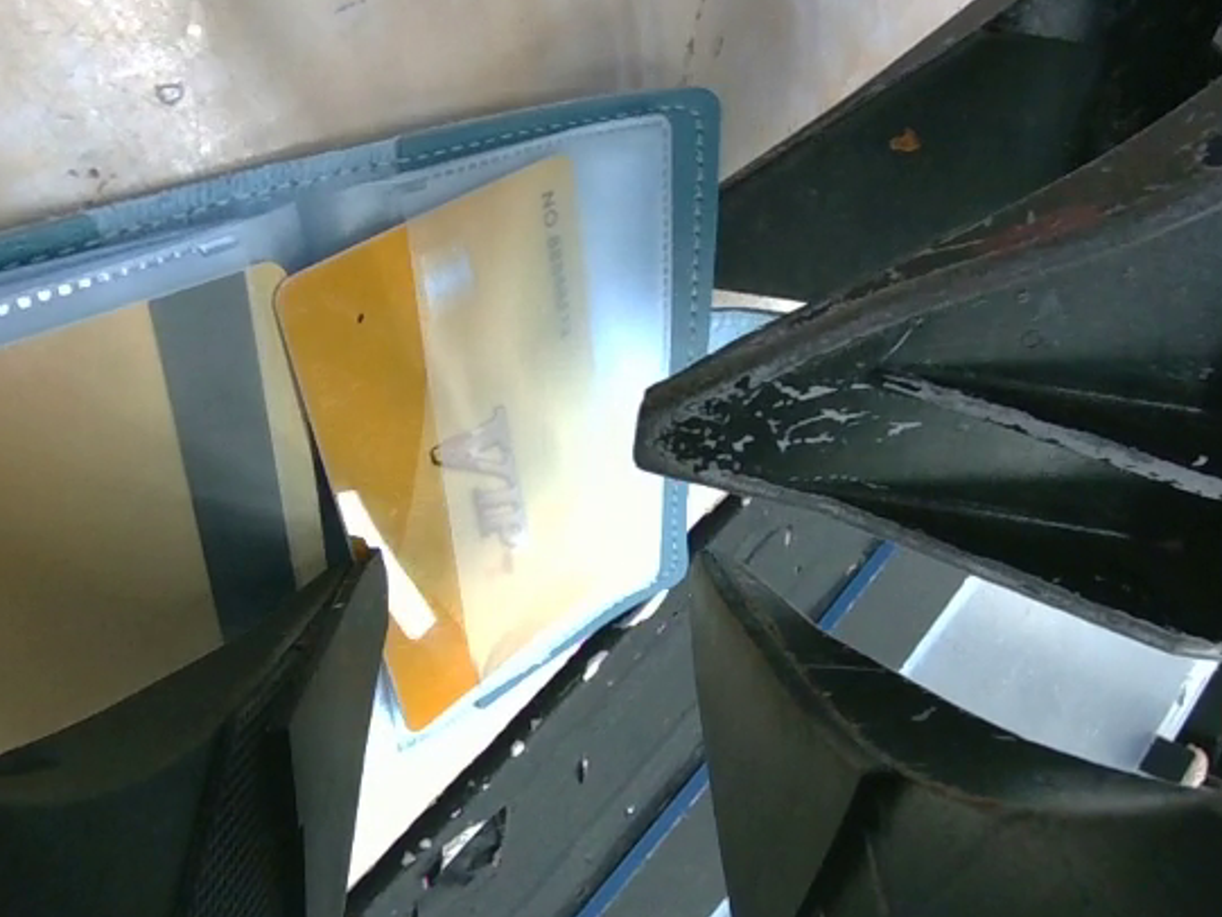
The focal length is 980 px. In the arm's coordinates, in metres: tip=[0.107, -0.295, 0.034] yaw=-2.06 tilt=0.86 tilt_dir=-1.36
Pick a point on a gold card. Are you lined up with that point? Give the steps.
Gold card: at (439, 342)
Spot straight below the gripper: (462, 539)
Gap right in the picture ≈ -0.004 m
Gap up in the picture ≈ 0.034 m
Picture right, in the arm's axes = (cos(yaw), sin(yaw)) = (cos(-2.06), sin(-2.06)) = (-0.470, -0.883)
Picture up, in the arm's axes = (-sin(yaw), cos(yaw)) = (0.883, -0.470)
Move = gap right × picture right + gap up × picture up = -0.004 × (-0.470, -0.883) + 0.034 × (0.883, -0.470) = (0.032, -0.012) m
Target = tip + move = (0.107, -0.295) + (0.032, -0.012) = (0.139, -0.307) m
Length of the move = √(0.032² + (-0.012)²) = 0.034 m
Lined up (within 0.02 m)? 0.034 ≥ 0.02, so no
